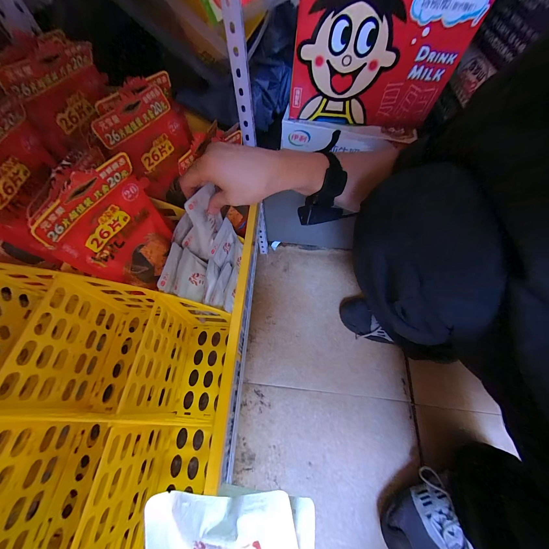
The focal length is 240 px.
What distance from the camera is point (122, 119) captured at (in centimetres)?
31.5

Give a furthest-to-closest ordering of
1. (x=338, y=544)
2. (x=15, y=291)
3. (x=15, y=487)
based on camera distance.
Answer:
(x=338, y=544)
(x=15, y=291)
(x=15, y=487)

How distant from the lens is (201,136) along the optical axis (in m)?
0.368

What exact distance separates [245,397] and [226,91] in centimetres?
64.0

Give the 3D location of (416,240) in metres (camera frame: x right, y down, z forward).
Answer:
(0.182, -0.043, 0.301)

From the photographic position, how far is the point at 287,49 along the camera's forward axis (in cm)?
42.6

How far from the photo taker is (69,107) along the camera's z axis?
1.049 feet

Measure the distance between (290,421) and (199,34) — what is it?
2.363ft

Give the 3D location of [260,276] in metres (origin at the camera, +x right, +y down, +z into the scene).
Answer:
(-0.044, 0.007, 0.731)

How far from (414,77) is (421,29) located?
0.198 ft

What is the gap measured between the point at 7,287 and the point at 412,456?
76.3 cm

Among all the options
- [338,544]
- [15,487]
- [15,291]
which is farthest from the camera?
[338,544]

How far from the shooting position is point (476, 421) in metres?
0.522

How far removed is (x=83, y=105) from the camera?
0.333 m

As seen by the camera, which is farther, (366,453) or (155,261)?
(366,453)

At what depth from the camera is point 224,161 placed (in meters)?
0.283

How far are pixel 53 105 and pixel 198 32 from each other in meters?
0.218

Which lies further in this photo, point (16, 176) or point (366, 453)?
point (366, 453)

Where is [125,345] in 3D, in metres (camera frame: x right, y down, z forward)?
(-0.238, 0.113, 0.376)

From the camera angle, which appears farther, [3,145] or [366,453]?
[366,453]

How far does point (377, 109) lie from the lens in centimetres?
44.5

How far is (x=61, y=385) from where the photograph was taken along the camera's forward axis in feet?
0.976

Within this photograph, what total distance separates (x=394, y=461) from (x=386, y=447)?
0.025m
